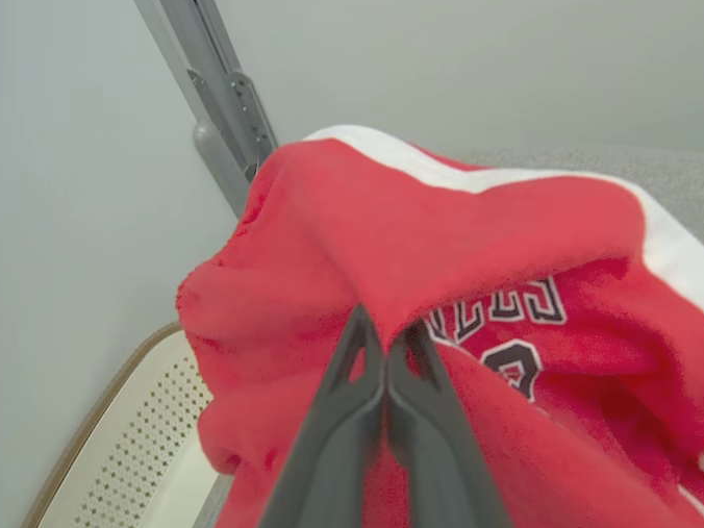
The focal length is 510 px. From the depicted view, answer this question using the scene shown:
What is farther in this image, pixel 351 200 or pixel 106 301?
pixel 106 301

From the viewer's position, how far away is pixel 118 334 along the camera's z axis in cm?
55.8

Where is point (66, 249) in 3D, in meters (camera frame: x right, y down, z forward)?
(-0.270, -0.014, 0.487)

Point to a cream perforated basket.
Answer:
(120, 494)

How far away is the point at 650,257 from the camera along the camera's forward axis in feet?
0.429

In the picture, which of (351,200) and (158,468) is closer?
(351,200)

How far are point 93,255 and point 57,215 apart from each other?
5.7 cm

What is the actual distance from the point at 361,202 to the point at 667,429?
10.9cm

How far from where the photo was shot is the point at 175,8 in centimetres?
58.5

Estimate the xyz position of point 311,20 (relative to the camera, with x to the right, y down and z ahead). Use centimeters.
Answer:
(-4.4, -27.4, 58.5)

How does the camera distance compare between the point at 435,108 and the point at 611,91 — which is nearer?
the point at 611,91

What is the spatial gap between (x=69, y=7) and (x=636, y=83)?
20.74 inches

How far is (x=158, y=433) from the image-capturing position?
559mm

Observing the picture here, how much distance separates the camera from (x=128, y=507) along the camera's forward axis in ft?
1.717

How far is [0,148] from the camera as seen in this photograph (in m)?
0.420

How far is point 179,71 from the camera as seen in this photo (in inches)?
23.59

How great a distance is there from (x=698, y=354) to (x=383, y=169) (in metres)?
0.097

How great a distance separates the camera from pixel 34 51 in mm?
438
